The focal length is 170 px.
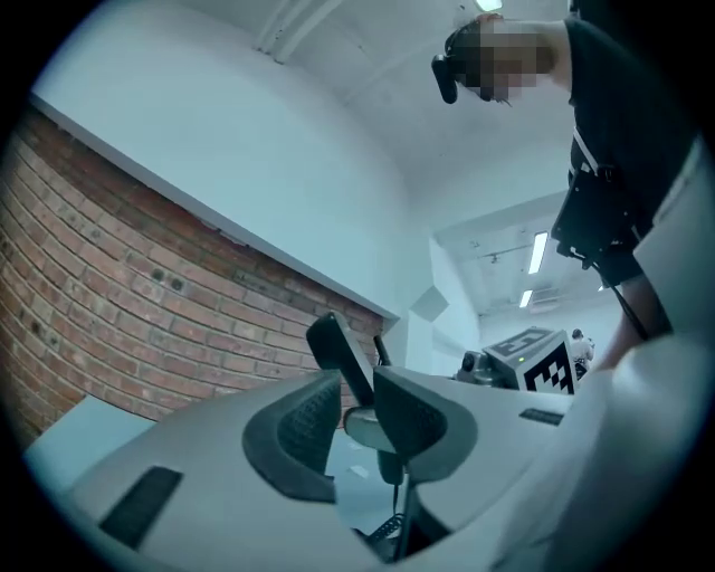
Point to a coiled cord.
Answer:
(389, 528)

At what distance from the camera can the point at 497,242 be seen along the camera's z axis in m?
2.366

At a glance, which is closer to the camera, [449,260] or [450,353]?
[450,353]

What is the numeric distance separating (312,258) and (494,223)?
1.404 meters

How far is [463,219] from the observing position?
1.159 meters

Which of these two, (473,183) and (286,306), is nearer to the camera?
(286,306)

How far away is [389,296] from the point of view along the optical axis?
38.93 inches

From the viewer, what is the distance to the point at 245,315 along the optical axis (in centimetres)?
53.0

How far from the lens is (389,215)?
1.216 m

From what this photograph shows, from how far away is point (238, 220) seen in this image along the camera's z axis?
44.3 cm

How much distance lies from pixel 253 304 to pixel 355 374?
0.580 metres

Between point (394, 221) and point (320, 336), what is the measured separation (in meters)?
1.295

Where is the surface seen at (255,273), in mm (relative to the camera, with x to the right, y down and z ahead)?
(-385, -39, 583)

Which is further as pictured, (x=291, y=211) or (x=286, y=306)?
(x=286, y=306)

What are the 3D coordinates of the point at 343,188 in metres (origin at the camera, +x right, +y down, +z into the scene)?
(-0.074, -0.530, 0.863)

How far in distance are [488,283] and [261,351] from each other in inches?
178.49

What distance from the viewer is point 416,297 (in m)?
1.025

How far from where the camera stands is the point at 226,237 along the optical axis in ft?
1.691
